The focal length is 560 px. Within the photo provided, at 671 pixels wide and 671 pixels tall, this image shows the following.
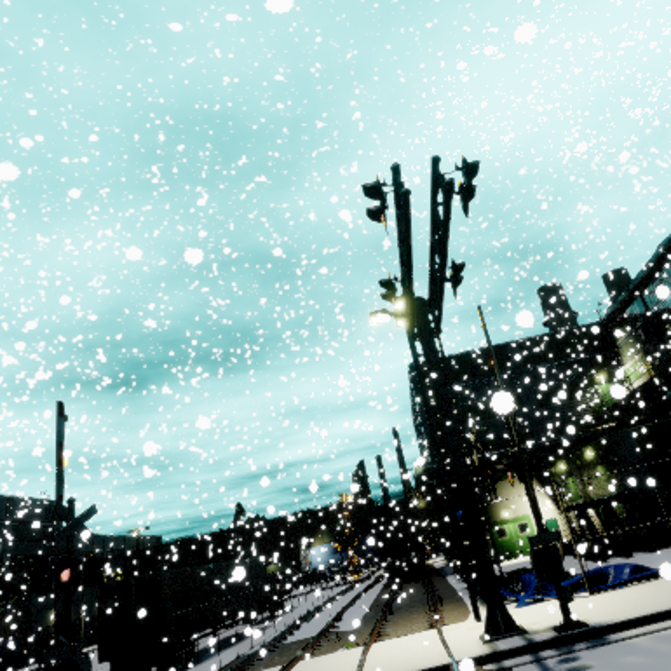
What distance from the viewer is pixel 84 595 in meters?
58.3

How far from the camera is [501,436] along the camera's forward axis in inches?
1667

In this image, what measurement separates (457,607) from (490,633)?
8244 millimetres

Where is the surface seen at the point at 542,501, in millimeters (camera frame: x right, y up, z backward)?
(15196, -11678, -40516)

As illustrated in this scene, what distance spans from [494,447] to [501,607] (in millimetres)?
29435

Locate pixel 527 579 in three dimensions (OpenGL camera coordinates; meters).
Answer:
(6.99, -8.56, -20.48)

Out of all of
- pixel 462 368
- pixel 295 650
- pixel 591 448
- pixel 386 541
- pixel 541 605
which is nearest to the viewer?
pixel 541 605

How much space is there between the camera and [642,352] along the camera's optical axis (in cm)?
3807

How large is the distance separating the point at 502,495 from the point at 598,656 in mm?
31241

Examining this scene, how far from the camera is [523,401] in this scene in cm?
4267

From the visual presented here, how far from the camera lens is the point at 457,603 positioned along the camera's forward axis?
22.4m

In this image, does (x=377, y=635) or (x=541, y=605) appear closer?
(x=541, y=605)

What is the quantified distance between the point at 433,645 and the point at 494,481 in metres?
4.44

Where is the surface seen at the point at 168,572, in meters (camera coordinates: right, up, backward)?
(-7.04, -10.10, -26.62)

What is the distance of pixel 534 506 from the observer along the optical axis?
1343cm

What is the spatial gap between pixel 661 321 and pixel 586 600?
82.0ft

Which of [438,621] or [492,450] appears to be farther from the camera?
[492,450]

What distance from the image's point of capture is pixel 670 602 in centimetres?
1278

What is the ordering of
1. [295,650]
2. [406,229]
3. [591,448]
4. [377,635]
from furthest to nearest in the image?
[591,448], [295,650], [377,635], [406,229]

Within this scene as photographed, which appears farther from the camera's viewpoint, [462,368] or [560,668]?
[462,368]

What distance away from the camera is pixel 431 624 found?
1890cm

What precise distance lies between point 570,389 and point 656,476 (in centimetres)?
1782

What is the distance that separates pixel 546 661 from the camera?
38.6ft
